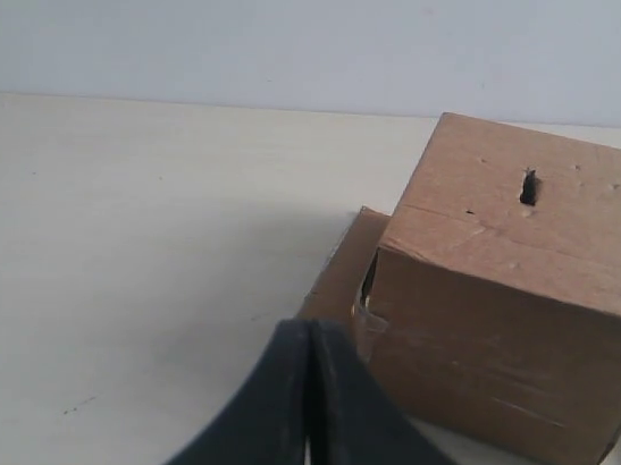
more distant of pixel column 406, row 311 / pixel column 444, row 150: Pixel column 444, row 150.
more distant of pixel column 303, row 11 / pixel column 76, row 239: Pixel column 303, row 11.
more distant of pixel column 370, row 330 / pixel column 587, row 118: Pixel column 587, row 118.
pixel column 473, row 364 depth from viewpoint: 28.7 centimetres.
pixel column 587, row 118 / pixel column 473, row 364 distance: 50.2 centimetres.
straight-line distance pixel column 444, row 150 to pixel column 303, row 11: 30.3 centimetres.
